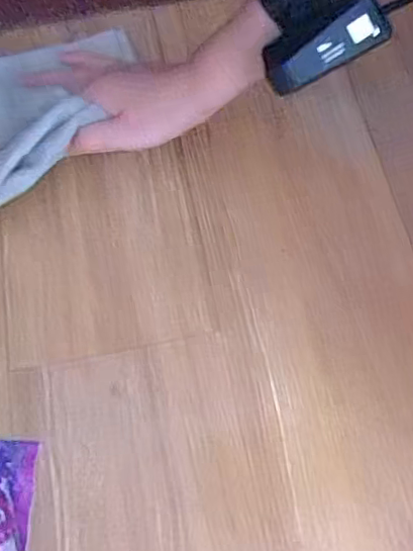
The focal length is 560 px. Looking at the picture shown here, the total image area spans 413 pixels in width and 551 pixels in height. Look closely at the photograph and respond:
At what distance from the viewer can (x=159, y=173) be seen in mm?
447

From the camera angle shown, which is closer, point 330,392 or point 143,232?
point 330,392

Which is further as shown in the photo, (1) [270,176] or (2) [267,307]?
(1) [270,176]

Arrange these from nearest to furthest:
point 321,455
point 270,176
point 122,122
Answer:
1. point 321,455
2. point 122,122
3. point 270,176

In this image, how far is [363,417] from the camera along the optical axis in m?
0.372

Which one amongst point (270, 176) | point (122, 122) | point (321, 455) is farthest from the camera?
point (270, 176)

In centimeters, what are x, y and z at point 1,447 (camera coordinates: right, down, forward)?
(-13.4, 11.2, 36.6)

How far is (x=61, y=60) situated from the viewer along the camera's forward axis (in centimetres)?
46.6

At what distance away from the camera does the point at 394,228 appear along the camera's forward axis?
0.423 metres

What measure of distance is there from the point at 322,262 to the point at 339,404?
103 millimetres

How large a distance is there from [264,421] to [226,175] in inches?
7.57

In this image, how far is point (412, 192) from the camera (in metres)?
0.438

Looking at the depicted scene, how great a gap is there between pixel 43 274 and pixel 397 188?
277 millimetres

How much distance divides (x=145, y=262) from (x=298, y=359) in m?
0.131

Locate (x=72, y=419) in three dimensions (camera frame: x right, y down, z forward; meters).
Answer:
(-0.090, 0.096, 0.375)

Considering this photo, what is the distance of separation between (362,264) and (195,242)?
0.124 meters

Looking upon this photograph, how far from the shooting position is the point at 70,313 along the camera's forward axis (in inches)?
15.75

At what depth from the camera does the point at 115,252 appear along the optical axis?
42.1 cm

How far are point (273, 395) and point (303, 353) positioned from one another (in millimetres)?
36

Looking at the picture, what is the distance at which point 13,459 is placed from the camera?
36.4cm

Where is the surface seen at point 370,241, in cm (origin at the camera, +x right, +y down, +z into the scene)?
(12.2, -2.6, 42.1)

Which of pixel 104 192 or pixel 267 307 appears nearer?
pixel 267 307

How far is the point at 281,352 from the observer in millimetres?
389
